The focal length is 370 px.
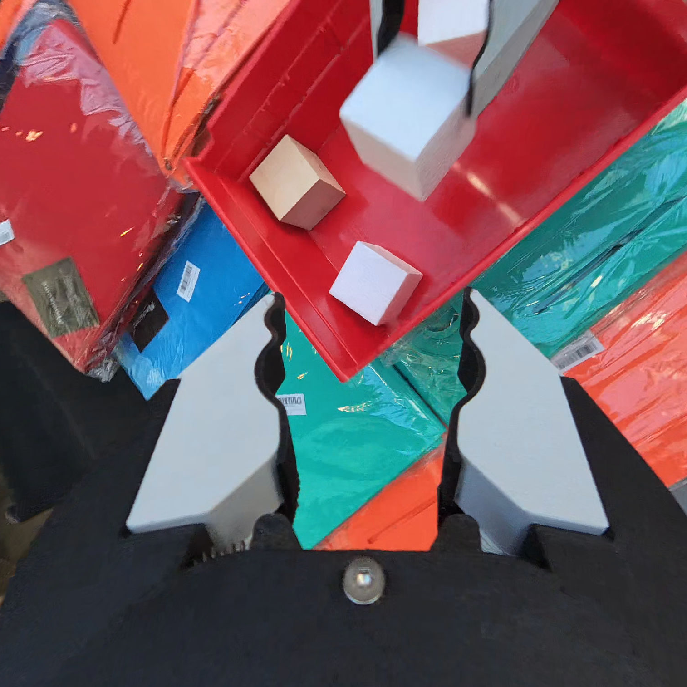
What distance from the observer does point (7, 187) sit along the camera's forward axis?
509 mm

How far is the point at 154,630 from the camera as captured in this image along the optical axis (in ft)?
0.164

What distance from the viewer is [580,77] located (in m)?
0.242

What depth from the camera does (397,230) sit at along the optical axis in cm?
31.7

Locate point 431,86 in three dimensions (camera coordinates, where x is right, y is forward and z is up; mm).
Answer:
(43, 165, 123)

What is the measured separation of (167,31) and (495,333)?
1.340 ft

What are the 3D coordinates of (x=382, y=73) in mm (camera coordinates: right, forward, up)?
(21, 173, 134)

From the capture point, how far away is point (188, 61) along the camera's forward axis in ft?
1.061

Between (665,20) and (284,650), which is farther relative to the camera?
(665,20)

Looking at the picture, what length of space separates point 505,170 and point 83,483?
31.2cm

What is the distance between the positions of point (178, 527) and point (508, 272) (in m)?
0.330

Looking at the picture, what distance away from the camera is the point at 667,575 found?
0.168ft

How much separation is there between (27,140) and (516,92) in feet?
1.872

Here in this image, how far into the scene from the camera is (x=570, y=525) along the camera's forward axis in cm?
5.9

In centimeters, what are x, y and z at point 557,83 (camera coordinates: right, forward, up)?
(16.1, 24.9, 19.5)

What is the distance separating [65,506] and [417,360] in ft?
1.117

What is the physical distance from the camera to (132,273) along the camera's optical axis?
47.9cm

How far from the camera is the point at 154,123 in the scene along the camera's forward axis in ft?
1.172

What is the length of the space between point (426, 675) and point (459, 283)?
0.188 meters
